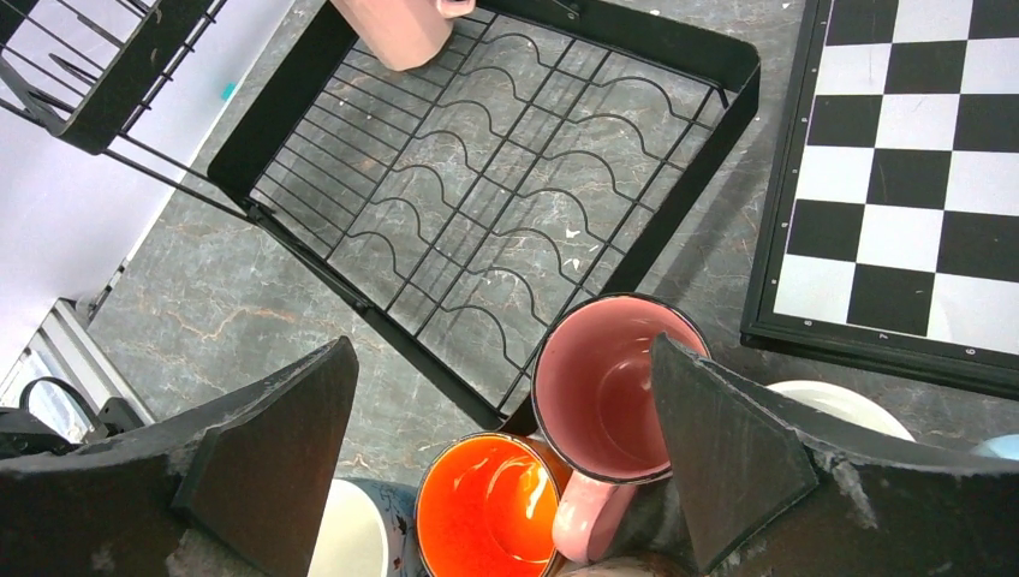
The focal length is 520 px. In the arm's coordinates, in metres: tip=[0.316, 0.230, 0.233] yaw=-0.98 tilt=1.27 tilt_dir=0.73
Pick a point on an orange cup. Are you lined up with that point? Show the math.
Orange cup: at (496, 477)
Going straight down, the gripper lands at: (631, 422)
Error right in the picture ≈ -0.084 m
Error up in the picture ≈ -0.034 m
Picture right, in the arm's axes = (cos(yaw), sin(yaw)) = (cos(-0.98), sin(-0.98)) = (0.557, -0.830)
Picture up, in the arm's axes = (-sin(yaw), cos(yaw)) = (0.830, 0.557)
Move = error right · picture right + error up · picture up = -0.084 · (0.557, -0.830) + (-0.034) · (0.830, 0.557) = (-0.075, 0.051) m
Target = tip + move = (0.316, 0.230) + (-0.075, 0.051) = (0.241, 0.281) m
Distance to move = √((-0.075)² + 0.051²) = 0.091 m
Lined up (within 0.02 m)? 0.091 ≥ 0.02, so no
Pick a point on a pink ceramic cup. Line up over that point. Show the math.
Pink ceramic cup: at (593, 397)
Going straight down, the gripper lands at: (631, 422)
Error right in the picture ≈ -0.021 m
Error up in the picture ≈ 0.015 m
Picture right, in the arm's axes = (cos(yaw), sin(yaw)) = (cos(-0.98), sin(-0.98)) = (0.557, -0.830)
Picture up, in the arm's axes = (-sin(yaw), cos(yaw)) = (0.830, 0.557)
Move = error right · picture right + error up · picture up = -0.021 · (0.557, -0.830) + 0.015 · (0.830, 0.557) = (0.001, 0.026) m
Target = tip + move = (0.316, 0.230) + (0.001, 0.026) = (0.317, 0.256) m
Distance to move = √(0.001² + 0.026²) = 0.026 m
Lined up before moving (within 0.02 m)? 0.026 ≥ 0.02, so no
